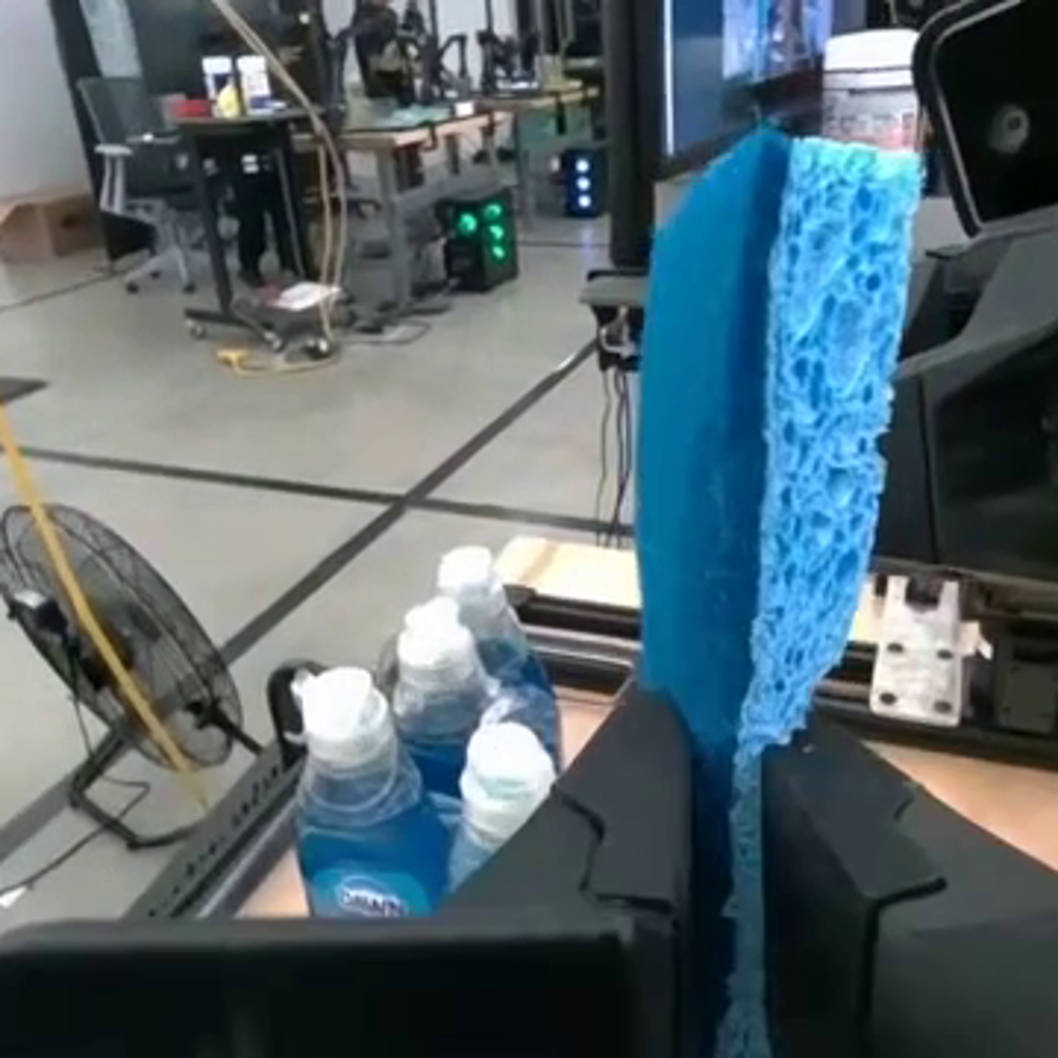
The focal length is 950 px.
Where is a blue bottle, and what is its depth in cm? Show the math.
Pixel: (377, 841)
Edges: (301, 792), (421, 792)
Size in pixels = 421 − 301 = 120 px
Actual size ≈ 4.4 cm
Depth = focal length × actual size ÷ size in pixels = 950 × 4.4 ÷ 120 = 34.8 cm
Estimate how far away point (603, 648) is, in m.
0.63
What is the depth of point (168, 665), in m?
1.49
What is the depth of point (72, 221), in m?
5.66
